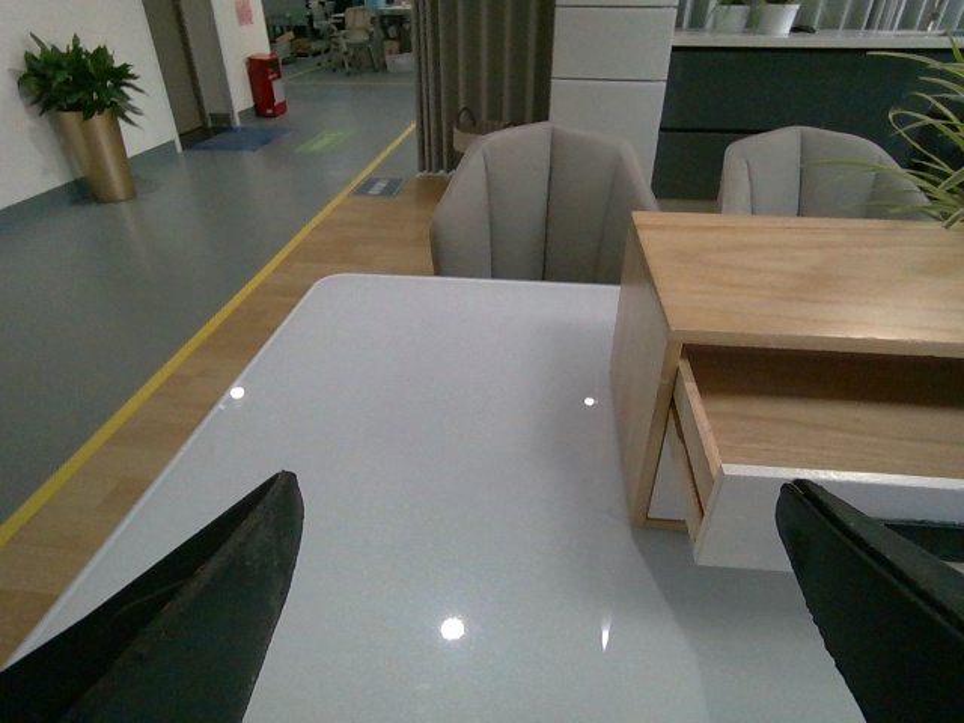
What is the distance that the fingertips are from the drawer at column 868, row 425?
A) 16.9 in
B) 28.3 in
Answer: A
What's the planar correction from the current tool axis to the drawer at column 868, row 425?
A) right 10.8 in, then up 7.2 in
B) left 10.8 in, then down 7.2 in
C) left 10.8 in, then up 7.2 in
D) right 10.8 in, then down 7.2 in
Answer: D
